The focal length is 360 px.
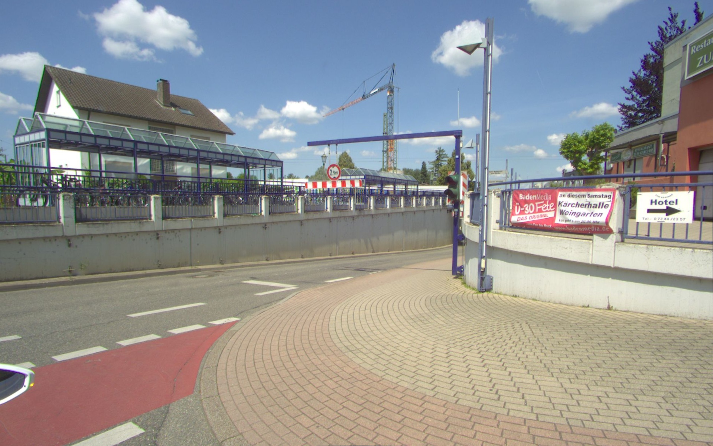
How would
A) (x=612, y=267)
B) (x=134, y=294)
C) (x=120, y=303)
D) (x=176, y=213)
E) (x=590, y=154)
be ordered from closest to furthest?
(x=612, y=267) → (x=120, y=303) → (x=134, y=294) → (x=176, y=213) → (x=590, y=154)

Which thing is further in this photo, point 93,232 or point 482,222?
point 93,232

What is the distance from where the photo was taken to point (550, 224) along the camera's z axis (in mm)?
6269

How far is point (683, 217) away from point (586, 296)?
166 centimetres

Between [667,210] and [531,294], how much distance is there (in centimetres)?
249

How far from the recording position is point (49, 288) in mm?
9367

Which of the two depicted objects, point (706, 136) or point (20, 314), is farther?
point (706, 136)

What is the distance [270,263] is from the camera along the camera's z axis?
16.7 m

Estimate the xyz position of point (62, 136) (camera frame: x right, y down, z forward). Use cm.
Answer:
(-994, -301, 1233)

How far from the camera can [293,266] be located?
16443 mm

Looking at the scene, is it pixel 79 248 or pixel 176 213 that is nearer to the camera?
pixel 79 248

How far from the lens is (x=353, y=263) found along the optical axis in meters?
19.0

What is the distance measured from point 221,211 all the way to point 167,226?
2.32m

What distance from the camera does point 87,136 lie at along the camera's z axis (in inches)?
509

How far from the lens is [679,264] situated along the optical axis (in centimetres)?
475

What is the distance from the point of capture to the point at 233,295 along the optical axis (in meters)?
8.94

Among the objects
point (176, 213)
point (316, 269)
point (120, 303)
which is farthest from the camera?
point (316, 269)

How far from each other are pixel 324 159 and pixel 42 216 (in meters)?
21.0

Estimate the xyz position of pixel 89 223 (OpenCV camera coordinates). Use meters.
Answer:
(-7.92, -0.17, 10.79)

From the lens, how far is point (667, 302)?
4.92 metres

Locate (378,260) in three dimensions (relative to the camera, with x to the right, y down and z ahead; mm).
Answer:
(1285, 1731, 21452)

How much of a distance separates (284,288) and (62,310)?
4.76 meters

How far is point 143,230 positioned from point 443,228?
32714 millimetres
